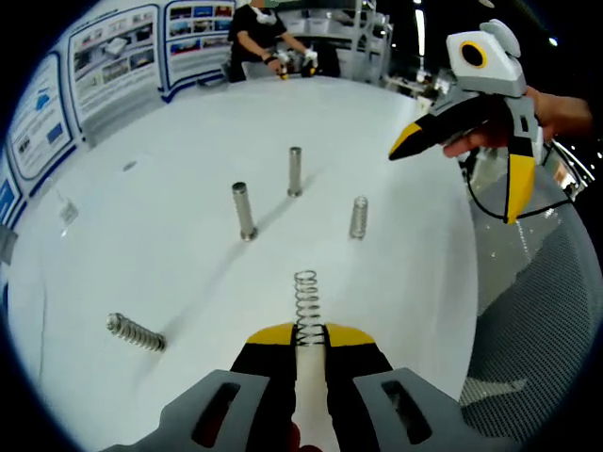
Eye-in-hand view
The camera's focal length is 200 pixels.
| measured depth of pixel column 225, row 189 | 22.7 cm |
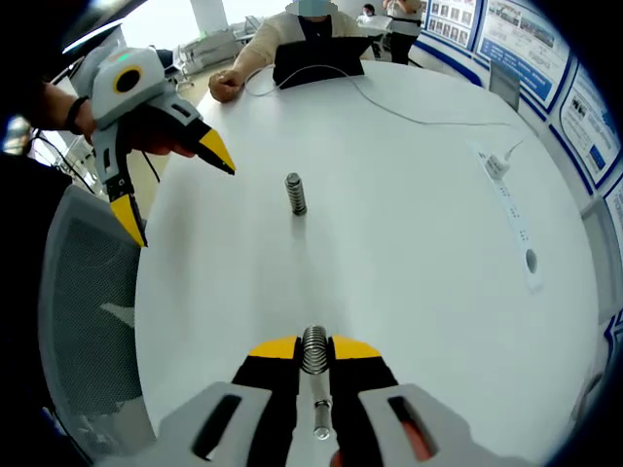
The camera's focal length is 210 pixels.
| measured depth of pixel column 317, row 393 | 15.3 cm |
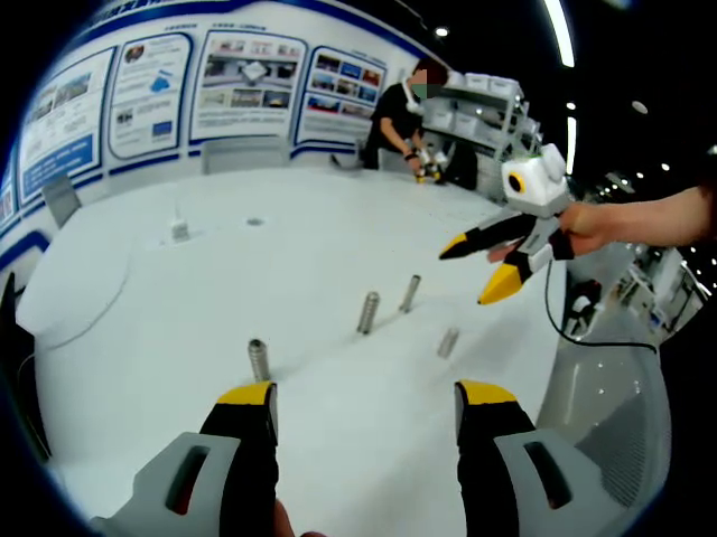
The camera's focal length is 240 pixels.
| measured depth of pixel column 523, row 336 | 32.2 cm |
